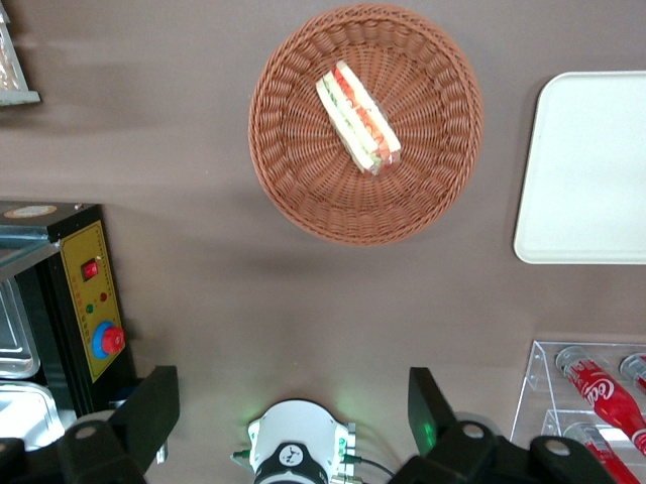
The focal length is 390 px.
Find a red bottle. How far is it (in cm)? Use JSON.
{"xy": [606, 395], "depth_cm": 55.6}
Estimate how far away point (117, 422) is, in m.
0.11
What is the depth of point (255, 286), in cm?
63.8
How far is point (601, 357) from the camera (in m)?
0.65
